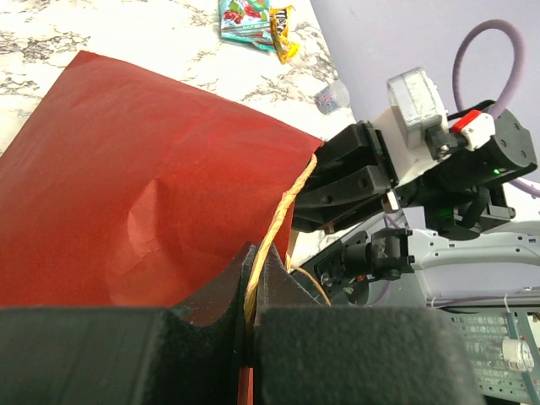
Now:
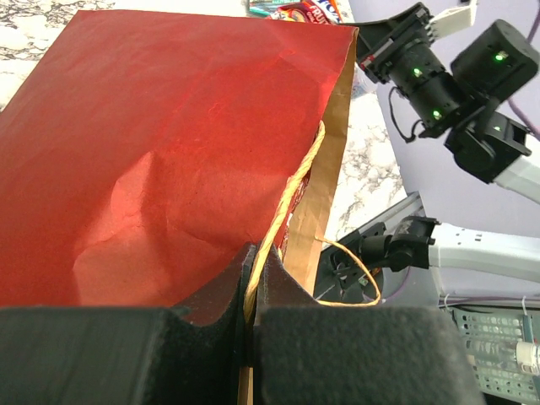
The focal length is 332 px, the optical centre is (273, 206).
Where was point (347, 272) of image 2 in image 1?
[332, 280]
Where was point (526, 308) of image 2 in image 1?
[508, 306]
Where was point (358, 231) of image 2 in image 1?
[340, 241]
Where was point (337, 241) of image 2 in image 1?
[320, 251]
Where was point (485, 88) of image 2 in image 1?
moved
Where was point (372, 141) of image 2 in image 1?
hidden
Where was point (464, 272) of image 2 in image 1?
[448, 275]
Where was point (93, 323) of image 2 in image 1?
on the gripper
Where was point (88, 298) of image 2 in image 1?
hidden
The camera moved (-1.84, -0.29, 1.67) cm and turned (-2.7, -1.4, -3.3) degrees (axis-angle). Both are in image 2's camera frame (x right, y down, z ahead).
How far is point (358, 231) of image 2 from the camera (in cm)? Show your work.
Match in image 1: (340, 241)
Lens distortion: small
Corrected for the turn = (340, 241) rotated by (2.7, 1.4, 3.3) degrees = (347, 229)
Disparity in x = 347 - 358 = -11 px
Pixels from centre = 347 - 273 = 74 px
Depth = (focal length * move right - pixels from centre * move ahead) / disparity = (332 * (-1.84) - 74 * 1.67) / (-11) = (-610.88 - 123.58) / (-11) = -734.46 / (-11) = 66.8 cm
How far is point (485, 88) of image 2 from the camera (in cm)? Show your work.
Match in image 1: it moved, so can't triangulate
Depth ≈ 36.4 cm
